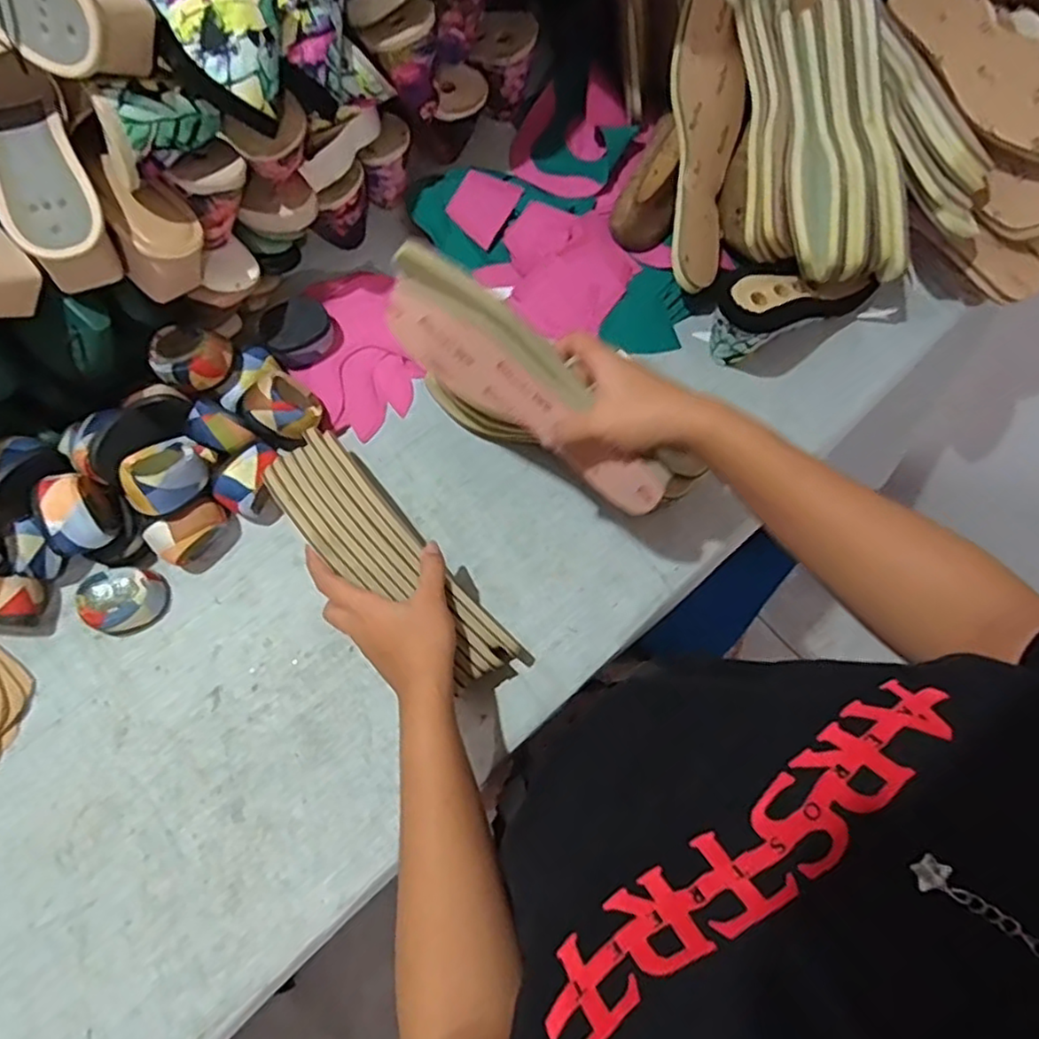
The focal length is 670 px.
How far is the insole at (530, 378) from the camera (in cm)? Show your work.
Opposite edges: (396, 271), (660, 503)
True span ≈ 24.1 cm
Span in pixels = √((660 - 396)² + (503 - 271)²) = 351 px
Depth = focal length · true span / span in pixels = 670 · 24.1 / 351 = 46.0 cm
